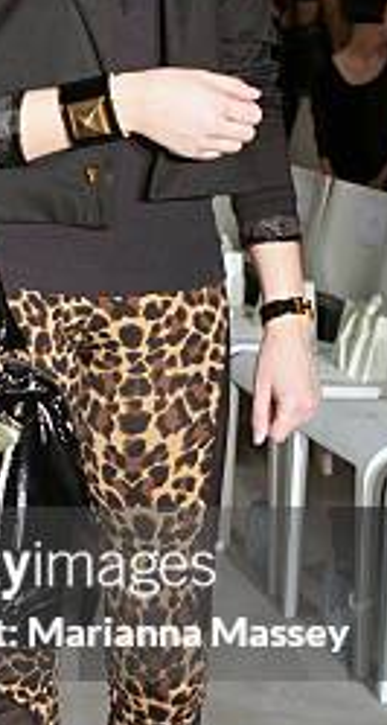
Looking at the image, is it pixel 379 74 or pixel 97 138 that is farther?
pixel 379 74

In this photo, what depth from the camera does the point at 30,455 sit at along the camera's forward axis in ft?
6.05

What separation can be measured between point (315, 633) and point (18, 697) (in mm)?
2050

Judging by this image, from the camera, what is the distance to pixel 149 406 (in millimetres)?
1981

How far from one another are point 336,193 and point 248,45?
11.1ft

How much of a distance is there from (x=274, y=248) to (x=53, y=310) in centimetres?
27

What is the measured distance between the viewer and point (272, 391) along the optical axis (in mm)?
2078

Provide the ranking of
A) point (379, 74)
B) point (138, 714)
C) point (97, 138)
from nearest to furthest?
point (97, 138) → point (138, 714) → point (379, 74)

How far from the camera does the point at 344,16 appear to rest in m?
6.77

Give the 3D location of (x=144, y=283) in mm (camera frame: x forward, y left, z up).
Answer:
(1936, 51, 80)

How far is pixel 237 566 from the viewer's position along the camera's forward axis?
449cm

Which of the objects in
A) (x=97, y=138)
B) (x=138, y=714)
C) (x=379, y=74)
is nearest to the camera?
(x=97, y=138)

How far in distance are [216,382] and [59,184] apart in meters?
0.32

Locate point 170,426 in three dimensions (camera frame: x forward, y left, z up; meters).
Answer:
(2.00, 0.02, -0.07)

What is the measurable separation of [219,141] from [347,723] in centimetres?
206

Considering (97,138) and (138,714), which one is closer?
(97,138)

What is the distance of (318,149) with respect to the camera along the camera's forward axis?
6.45 metres

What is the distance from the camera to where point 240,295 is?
4937mm

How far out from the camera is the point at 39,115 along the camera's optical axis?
1713 millimetres

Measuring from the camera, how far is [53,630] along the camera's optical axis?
1908mm

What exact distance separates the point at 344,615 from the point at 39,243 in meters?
2.26

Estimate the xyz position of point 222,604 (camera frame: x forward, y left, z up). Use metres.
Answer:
(4.19, -0.06, -0.53)
